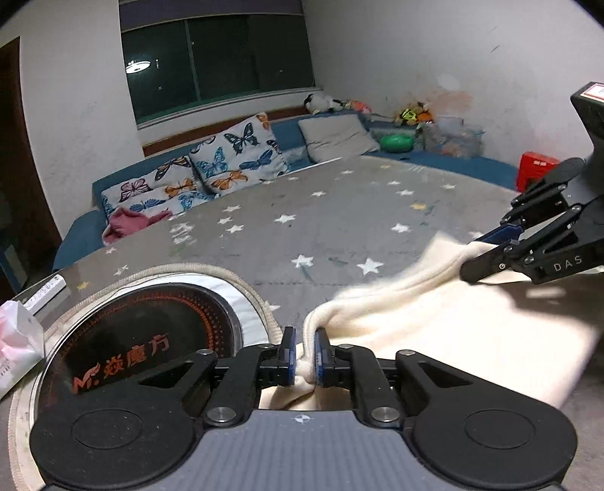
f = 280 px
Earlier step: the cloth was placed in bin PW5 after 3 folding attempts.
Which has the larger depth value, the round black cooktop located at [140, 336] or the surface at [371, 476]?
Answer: The round black cooktop located at [140, 336]
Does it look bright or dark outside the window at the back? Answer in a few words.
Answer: It looks dark
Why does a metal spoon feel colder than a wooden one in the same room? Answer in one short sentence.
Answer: Metal conducts heat away from your hand faster than wood does.
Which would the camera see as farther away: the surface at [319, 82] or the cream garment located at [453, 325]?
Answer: The surface at [319, 82]
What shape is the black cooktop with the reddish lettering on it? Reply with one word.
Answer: Round
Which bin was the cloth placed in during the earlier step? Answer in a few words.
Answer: Bin PW5
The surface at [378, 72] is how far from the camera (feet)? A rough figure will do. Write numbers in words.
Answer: Seven feet
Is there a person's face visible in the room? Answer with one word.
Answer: No
